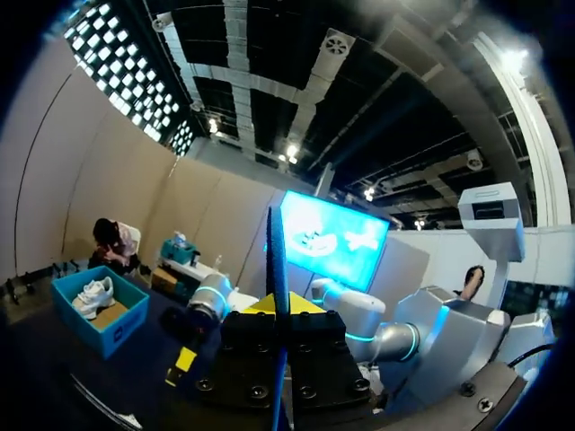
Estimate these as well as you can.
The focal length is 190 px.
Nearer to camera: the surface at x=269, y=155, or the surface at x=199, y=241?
the surface at x=199, y=241
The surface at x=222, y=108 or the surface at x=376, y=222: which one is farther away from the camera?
the surface at x=222, y=108
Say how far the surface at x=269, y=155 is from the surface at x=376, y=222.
6.69 meters
